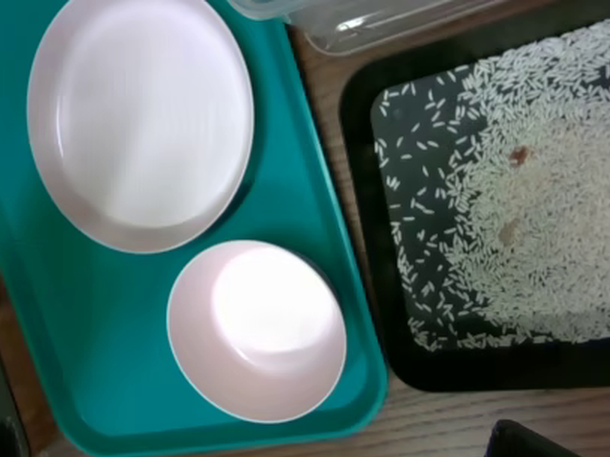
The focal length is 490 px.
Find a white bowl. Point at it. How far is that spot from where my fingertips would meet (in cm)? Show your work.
Where the fingertips would meet: at (249, 446), depth: about 9.5 cm
White bowl: at (257, 322), depth: about 35.3 cm
Ahead = object depth - fingertip depth = 35.3 - 9.5 = 25.8 cm
Right of the fingertips: about 0.5 cm
Down from the fingertips: about 0.5 cm
Distance = sqrt(ahead^2 + right^2 + down^2) = sqrt(25.8^2 + 0.5^2 + 0.5^2) = 25.8 cm
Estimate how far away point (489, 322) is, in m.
0.29
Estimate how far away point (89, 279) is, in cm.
40.8
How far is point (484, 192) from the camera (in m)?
0.28
